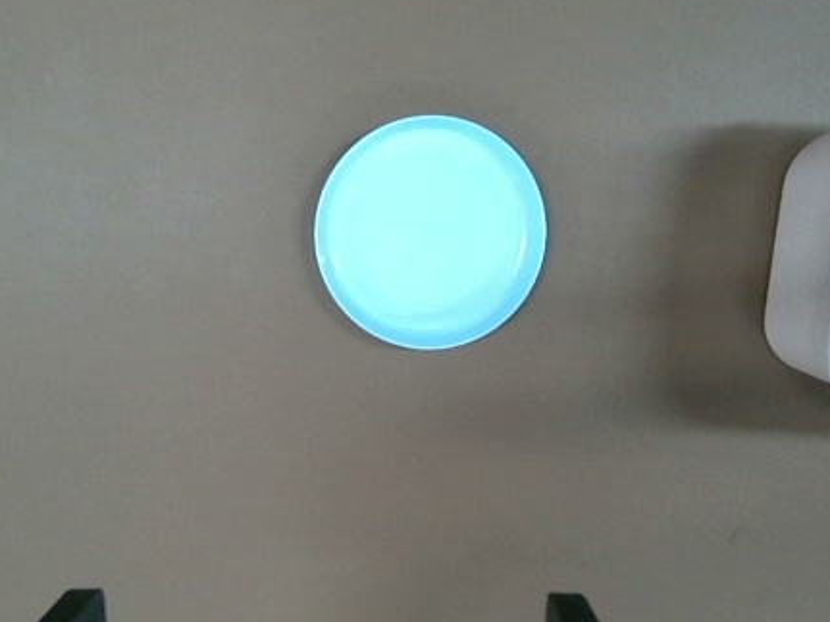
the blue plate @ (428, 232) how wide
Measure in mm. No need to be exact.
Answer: 187 mm
